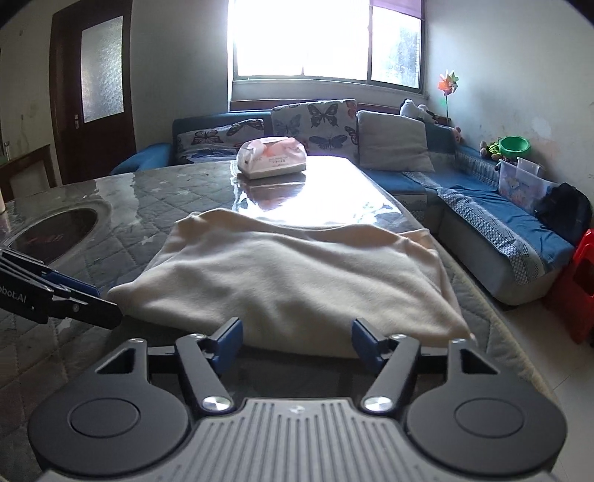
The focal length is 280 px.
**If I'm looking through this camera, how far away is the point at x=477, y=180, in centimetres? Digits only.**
173.3

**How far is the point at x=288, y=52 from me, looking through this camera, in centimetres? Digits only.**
219.0

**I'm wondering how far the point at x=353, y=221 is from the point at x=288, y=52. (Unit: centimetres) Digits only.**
271.1

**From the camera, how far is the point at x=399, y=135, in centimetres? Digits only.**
181.6

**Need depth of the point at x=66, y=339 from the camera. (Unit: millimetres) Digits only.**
163

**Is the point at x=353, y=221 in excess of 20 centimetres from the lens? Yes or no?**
yes

